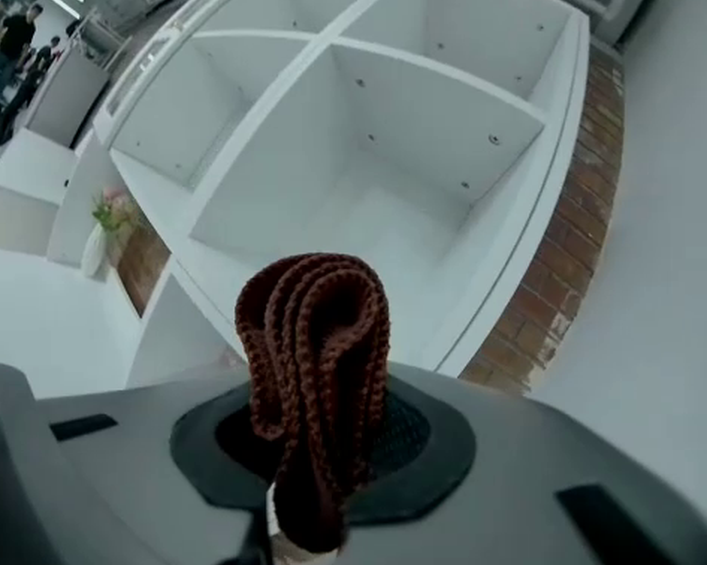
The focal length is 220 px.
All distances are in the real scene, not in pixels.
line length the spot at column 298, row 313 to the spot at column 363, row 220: 37.1 centimeters.
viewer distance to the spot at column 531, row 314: 43.9 centimeters.
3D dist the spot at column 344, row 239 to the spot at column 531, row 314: 43.5 centimeters.
